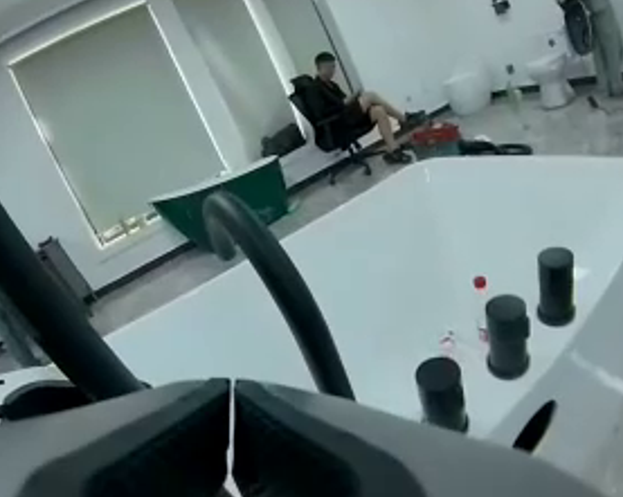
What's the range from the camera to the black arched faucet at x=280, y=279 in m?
0.23 metres.
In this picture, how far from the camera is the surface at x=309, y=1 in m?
3.55 metres.
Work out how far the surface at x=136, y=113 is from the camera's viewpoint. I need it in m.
2.93 metres.
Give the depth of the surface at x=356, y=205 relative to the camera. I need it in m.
1.08 metres.
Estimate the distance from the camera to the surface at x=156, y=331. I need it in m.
0.86 metres.
